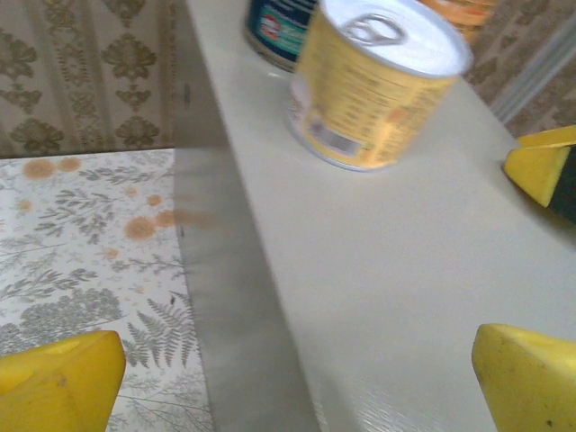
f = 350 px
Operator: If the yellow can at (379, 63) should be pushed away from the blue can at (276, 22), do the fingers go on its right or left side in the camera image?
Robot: Left
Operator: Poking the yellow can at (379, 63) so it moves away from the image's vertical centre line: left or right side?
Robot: Left
